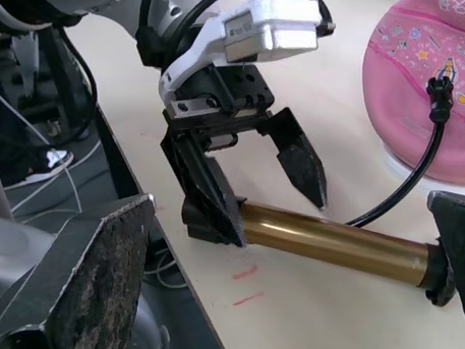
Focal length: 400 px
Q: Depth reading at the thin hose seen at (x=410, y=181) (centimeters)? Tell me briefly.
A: It's roughly 28.4 cm from the lens.
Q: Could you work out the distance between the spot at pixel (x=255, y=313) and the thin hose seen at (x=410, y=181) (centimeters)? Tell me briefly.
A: 14.6 cm
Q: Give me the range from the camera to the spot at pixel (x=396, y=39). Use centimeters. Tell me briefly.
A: About 35.0 cm.
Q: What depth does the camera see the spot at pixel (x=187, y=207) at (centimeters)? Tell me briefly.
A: Close to 29.1 cm.
